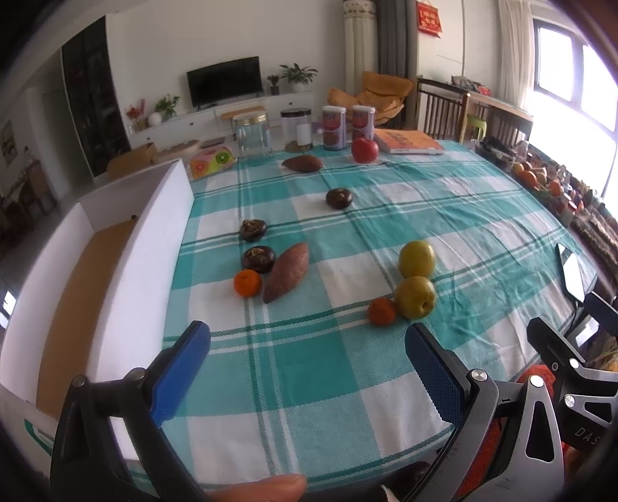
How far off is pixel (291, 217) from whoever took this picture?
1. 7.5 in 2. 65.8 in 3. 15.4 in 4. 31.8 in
3
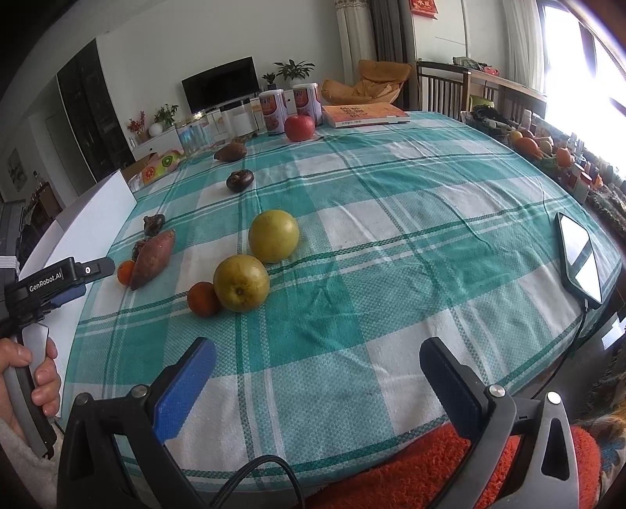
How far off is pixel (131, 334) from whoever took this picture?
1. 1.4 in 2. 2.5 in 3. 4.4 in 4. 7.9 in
4
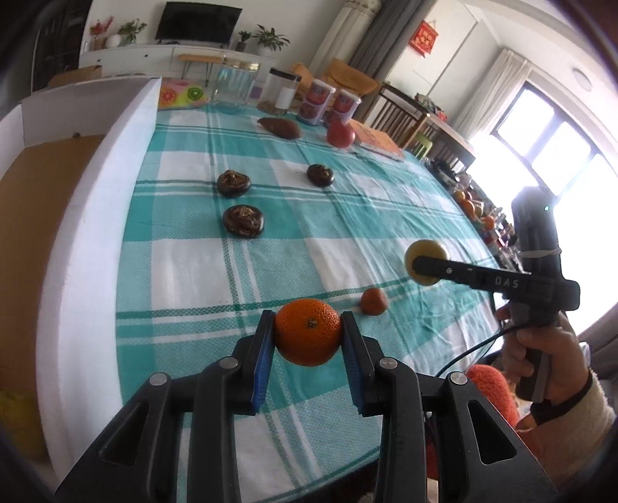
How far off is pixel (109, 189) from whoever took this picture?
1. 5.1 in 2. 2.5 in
1
